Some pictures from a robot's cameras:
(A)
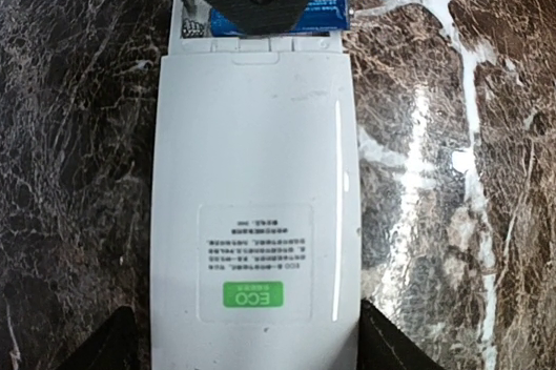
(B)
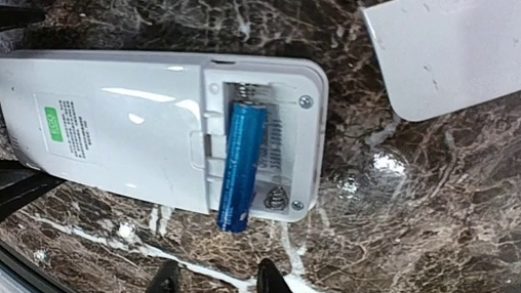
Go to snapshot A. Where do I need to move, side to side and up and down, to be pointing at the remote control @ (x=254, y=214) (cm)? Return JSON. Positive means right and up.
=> {"right_cm": 0.2, "up_cm": 3.3}
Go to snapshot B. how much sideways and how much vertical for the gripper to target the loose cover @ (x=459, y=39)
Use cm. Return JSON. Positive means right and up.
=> {"right_cm": 6.4, "up_cm": 6.8}
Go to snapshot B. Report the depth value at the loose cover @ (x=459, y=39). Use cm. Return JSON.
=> {"answer_cm": 7.7}
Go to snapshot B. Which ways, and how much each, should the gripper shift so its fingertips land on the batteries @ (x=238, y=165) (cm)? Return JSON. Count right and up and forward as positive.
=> {"right_cm": 0.6, "up_cm": 2.3, "forward_cm": 2.3}
